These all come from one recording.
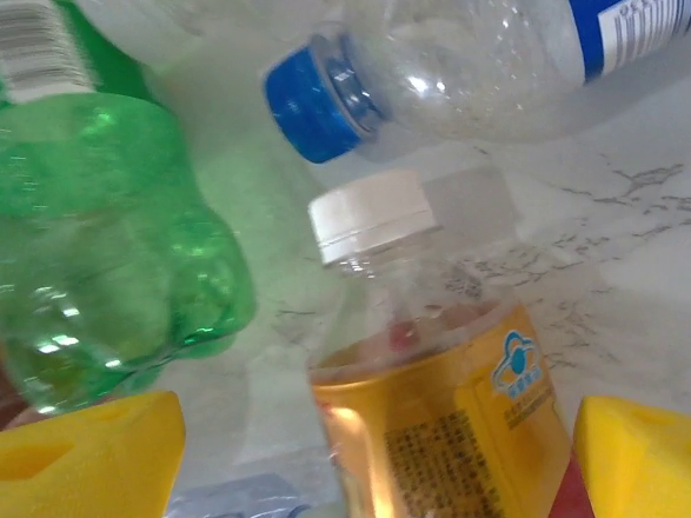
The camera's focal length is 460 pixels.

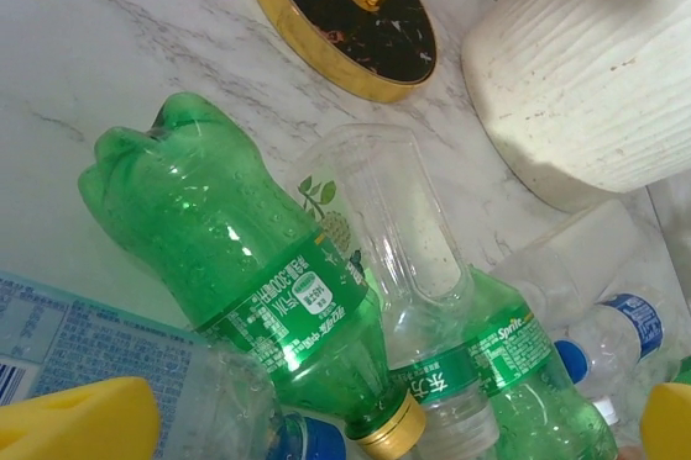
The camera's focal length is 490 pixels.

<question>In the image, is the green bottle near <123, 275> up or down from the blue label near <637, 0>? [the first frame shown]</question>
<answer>down</answer>
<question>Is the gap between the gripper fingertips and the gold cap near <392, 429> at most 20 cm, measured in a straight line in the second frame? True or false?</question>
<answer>true</answer>
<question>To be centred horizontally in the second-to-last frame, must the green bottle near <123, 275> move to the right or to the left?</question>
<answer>right</answer>
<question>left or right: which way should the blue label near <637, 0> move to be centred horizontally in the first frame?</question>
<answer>left</answer>
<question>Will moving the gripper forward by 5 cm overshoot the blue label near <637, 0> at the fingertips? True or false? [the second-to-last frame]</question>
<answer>true</answer>
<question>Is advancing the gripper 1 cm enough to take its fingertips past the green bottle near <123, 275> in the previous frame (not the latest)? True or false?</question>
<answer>false</answer>
